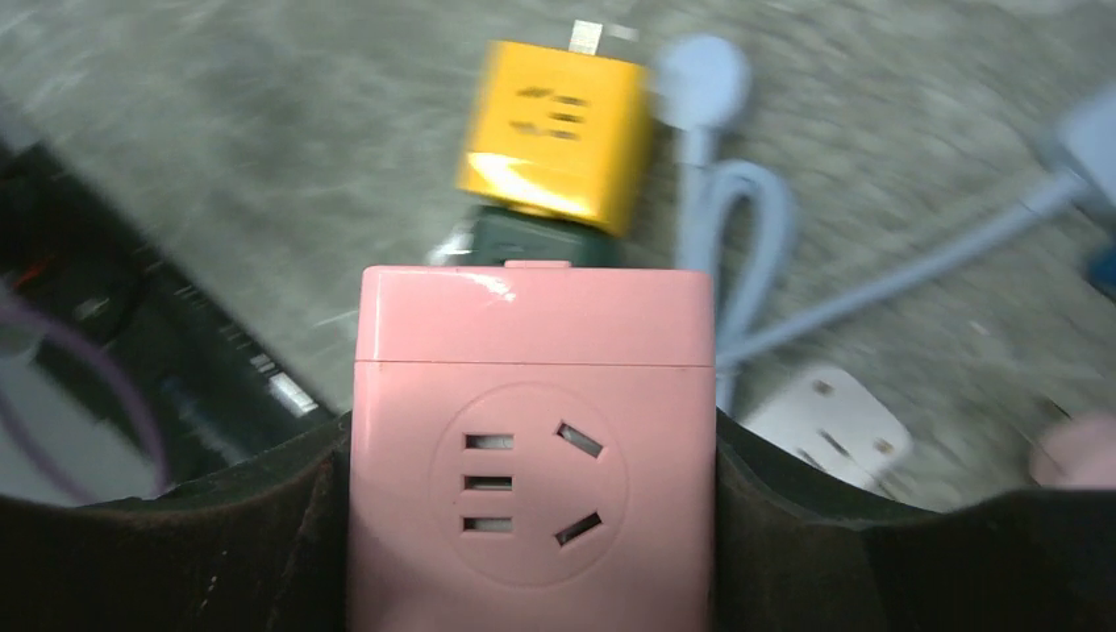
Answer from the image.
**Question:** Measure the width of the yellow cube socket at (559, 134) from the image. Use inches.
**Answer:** My estimate is 2.8 inches.

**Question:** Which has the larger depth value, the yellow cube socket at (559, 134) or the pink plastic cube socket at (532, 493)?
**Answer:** Probably the yellow cube socket.

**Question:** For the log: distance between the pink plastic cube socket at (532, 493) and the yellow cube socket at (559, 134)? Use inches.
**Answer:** Around 6.1 inches, point to point.

